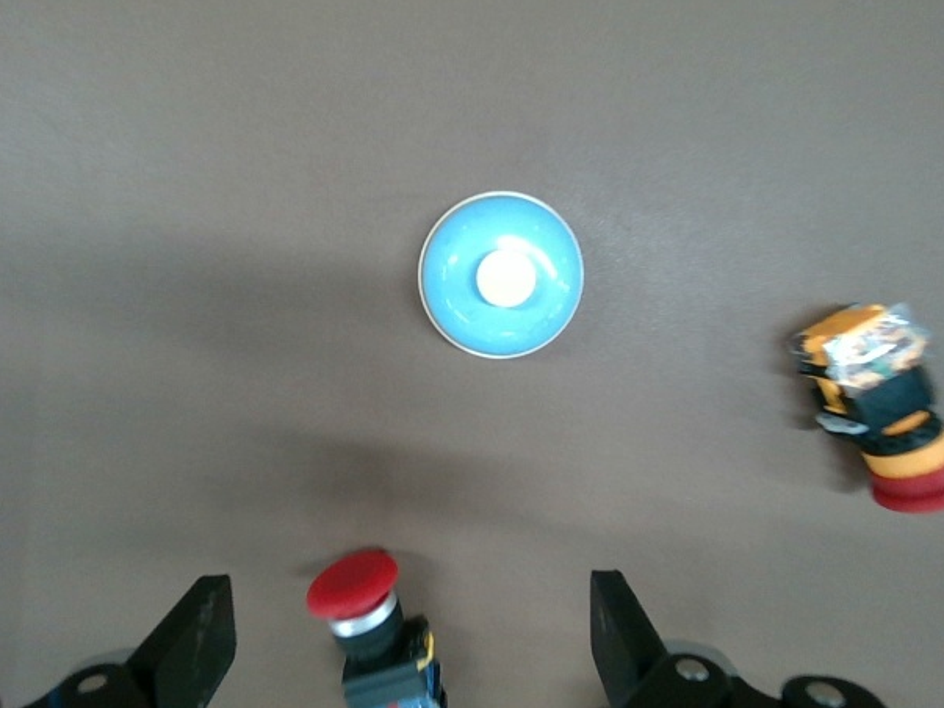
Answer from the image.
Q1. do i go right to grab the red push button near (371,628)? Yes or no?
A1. No.

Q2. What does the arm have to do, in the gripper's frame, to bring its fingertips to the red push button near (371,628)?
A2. 2.0 cm left, then 5.2 cm down, then 6.5 cm forward.

